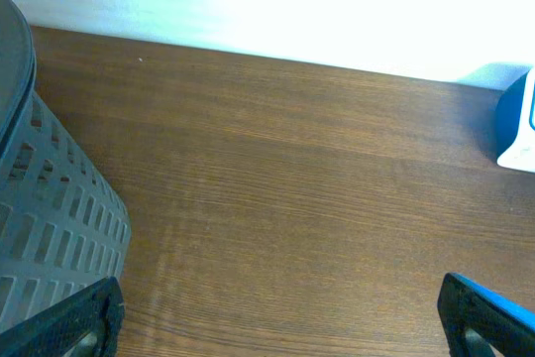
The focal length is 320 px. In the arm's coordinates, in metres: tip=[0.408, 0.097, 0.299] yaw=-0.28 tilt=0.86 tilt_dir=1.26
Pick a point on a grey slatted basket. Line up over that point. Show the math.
Grey slatted basket: at (48, 222)
Spot straight below the gripper: (272, 310)
Gap right in the picture ~ -0.159 m
Gap up in the picture ~ 0.052 m
Picture right, in the arm's axes = (cos(yaw), sin(yaw)) = (cos(-0.28), sin(-0.28)) = (0.961, -0.276)
Picture up, in the arm's axes = (-sin(yaw), cos(yaw)) = (0.276, 0.961)
Move = gap right * picture right + gap up * picture up = -0.159 * (0.961, -0.276) + 0.052 * (0.276, 0.961) = (-0.138, 0.094) m
Goal = tip + move = (0.408, 0.097) + (-0.138, 0.094) = (0.270, 0.191) m
Distance to move = sqrt((-0.138)**2 + 0.094**2) = 0.167 m
Lined up to begin with (within 0.02 m)? 0.167 >= 0.02, so no
